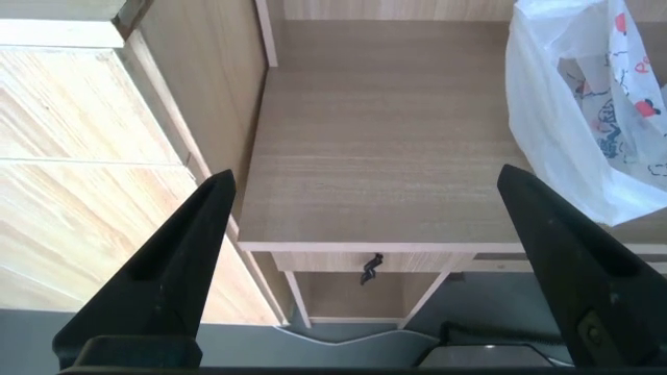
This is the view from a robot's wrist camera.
Q1. Is distance camera to point (231, 119) smaller than 700 mm?
A1. Yes.

Q2. Of point (36, 51) and point (602, 286), which one is farther from the camera?
A2. Point (36, 51).

Q3. Estimate how far point (414, 179) lies from point (342, 163) in the physical scene.
A3. About 98 mm.

